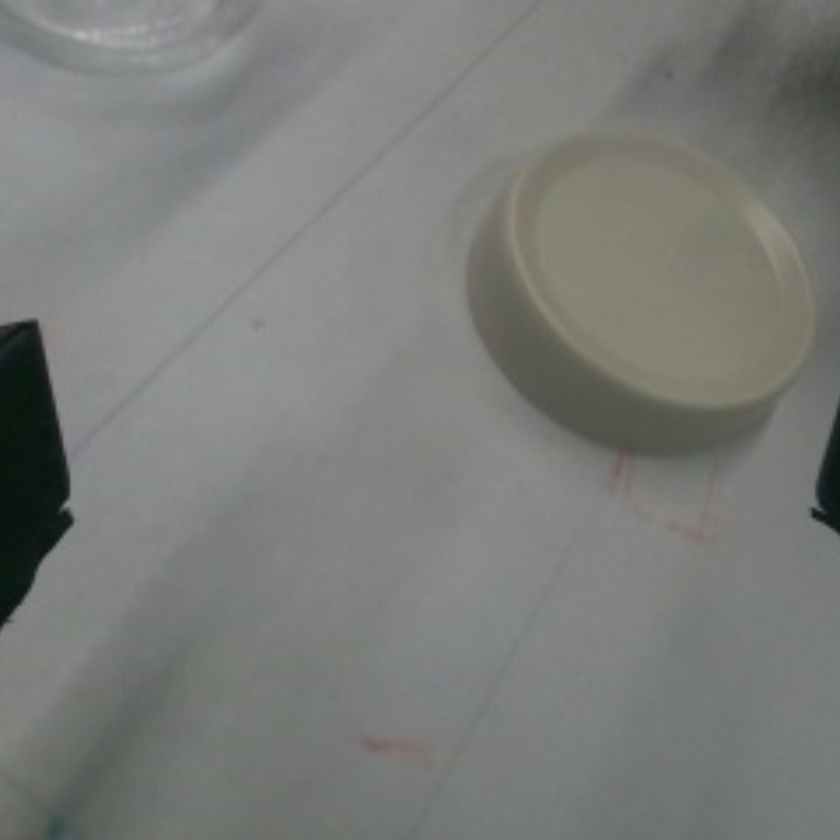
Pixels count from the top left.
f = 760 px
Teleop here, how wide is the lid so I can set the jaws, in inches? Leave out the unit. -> 3.1
